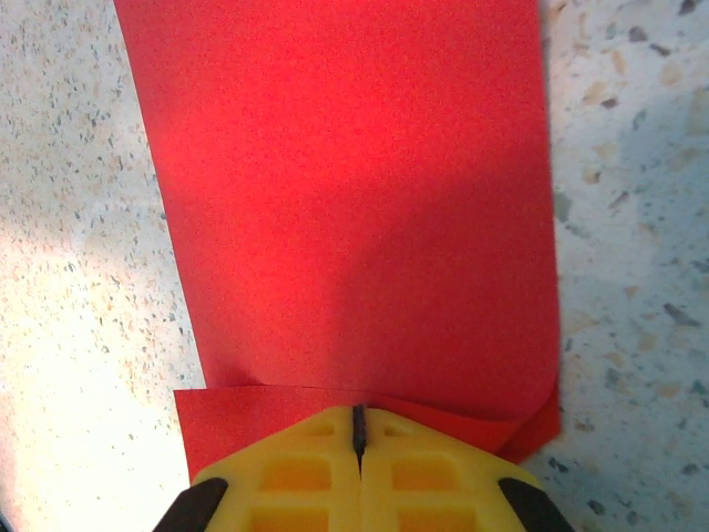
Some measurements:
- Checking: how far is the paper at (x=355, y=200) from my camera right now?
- 0.084 m
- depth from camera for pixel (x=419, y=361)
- 0.082 m
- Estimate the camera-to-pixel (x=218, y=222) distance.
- 0.111 m
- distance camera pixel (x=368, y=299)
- 0.086 m
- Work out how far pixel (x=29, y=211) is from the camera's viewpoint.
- 0.199 m
